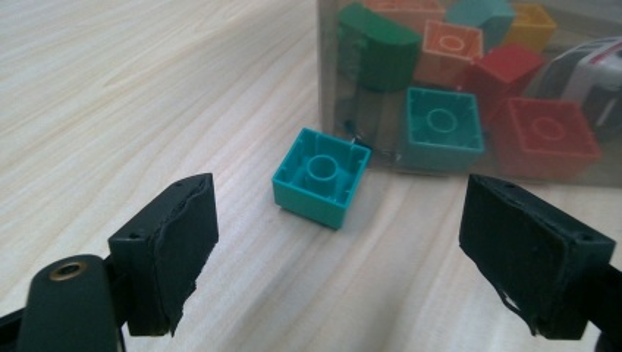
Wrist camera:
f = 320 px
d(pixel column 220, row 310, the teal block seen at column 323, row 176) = 0.067 metres
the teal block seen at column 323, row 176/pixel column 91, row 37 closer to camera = the teal block seen at column 323, row 176
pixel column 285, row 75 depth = 0.200 metres
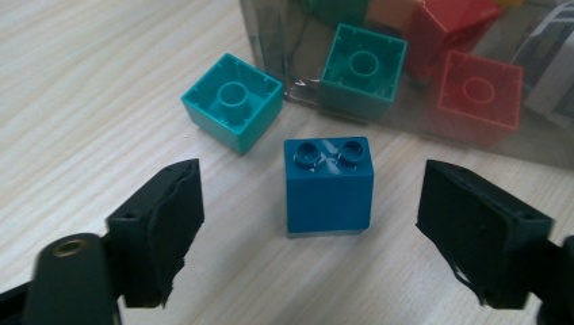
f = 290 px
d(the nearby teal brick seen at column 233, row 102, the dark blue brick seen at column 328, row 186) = 0.062 metres
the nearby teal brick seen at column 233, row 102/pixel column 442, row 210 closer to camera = pixel column 442, row 210
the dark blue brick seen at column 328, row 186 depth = 0.104 metres
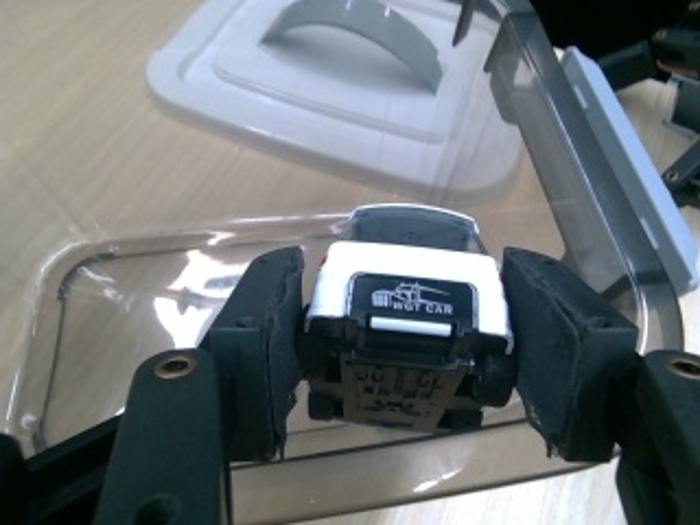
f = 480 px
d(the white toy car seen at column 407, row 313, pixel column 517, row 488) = 0.155 metres
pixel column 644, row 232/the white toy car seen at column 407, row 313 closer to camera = the white toy car seen at column 407, row 313
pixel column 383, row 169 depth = 0.272 metres
